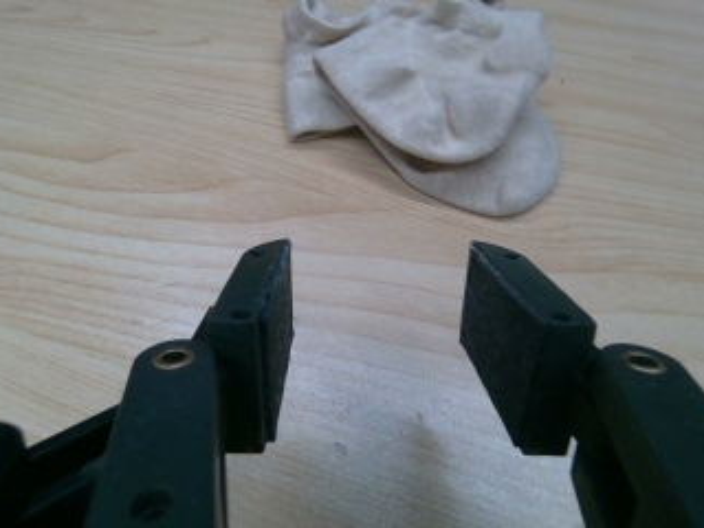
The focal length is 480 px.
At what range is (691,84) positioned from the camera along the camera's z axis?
0.239 meters

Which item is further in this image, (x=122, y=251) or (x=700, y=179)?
(x=700, y=179)

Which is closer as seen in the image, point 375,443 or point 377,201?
point 375,443

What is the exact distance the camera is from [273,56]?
0.246m

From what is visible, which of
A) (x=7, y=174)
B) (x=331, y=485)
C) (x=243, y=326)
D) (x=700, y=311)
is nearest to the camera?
(x=243, y=326)

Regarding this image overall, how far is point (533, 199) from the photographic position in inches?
6.85

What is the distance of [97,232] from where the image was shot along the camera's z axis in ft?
0.538

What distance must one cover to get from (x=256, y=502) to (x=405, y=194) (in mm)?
116

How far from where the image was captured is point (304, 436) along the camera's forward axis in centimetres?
12.2

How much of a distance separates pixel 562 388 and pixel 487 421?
5.5 cm

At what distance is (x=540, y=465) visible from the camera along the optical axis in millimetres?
120

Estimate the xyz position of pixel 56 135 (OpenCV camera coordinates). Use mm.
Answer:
(-126, -55, 199)

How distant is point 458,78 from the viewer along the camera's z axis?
18.1 centimetres

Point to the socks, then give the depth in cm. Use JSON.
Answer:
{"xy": [432, 93], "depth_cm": 18.1}

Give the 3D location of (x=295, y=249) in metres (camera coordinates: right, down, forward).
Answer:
(-0.019, -0.005, 0.162)

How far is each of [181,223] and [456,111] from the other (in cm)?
10.7

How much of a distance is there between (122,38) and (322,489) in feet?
0.836

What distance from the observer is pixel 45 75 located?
0.228 m
